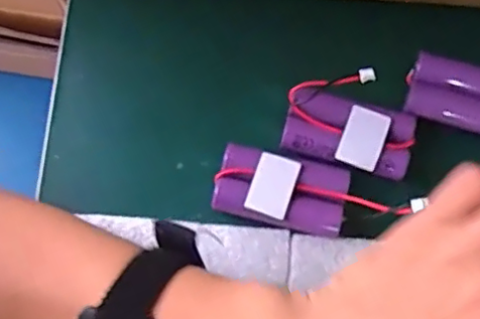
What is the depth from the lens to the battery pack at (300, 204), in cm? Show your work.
Edge pixels: (213, 179), (343, 207)
Actual size parallel to the image plane ≈ 6.8 cm
Size in pixels = √((343 − 213)² + (207 − 179)²) = 133 px
Focal length ≈ 620 px
Depth = focal length × actual size / size in pixels = 620 × 6.8 / 133 = 31.7 cm
